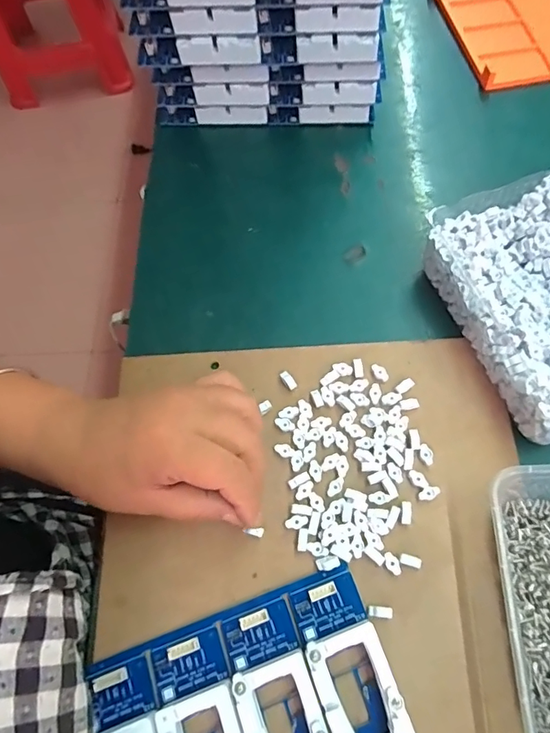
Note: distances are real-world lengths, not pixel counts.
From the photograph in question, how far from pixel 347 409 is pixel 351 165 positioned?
22.6 cm

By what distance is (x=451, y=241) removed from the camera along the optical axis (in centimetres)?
32.3

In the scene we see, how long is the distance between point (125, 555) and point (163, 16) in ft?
1.238

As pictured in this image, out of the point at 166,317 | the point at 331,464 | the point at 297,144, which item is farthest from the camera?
the point at 297,144

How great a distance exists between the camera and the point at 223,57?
0.388m

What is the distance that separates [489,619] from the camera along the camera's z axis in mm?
245

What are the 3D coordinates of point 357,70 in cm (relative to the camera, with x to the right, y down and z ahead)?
(6.9, -23.4, 38.9)

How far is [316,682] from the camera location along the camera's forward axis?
0.741 feet

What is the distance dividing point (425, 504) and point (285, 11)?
0.363 meters

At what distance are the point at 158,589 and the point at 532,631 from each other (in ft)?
0.702

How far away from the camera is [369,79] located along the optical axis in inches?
15.56

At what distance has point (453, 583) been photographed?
25.3 cm

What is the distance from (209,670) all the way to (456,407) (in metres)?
0.219

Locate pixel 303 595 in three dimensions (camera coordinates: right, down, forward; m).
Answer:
(0.017, 0.134, 0.259)

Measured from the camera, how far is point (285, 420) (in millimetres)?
306

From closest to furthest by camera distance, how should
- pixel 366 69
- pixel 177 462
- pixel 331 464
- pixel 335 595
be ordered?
pixel 177 462
pixel 335 595
pixel 331 464
pixel 366 69

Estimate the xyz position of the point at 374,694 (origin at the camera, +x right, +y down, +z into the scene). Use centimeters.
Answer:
(5.5, 18.1, 23.5)

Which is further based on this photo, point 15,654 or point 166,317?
point 166,317

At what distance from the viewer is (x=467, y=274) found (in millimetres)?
308

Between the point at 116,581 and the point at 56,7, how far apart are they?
231.8 cm

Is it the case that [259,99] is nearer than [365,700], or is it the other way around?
[365,700]

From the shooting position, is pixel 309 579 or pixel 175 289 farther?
pixel 175 289

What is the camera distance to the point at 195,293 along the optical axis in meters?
0.360
